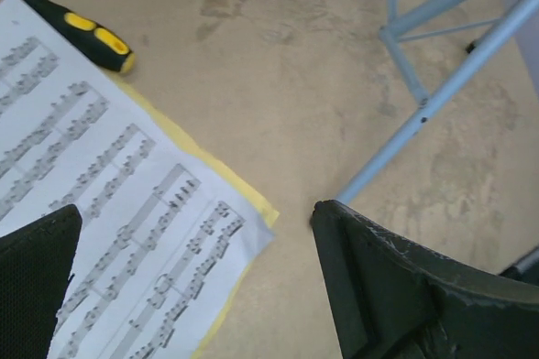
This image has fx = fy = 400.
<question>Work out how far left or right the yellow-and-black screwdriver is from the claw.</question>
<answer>Left by 0.093 m.</answer>
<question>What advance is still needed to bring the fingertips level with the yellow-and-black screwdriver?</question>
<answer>0.190 m.</answer>
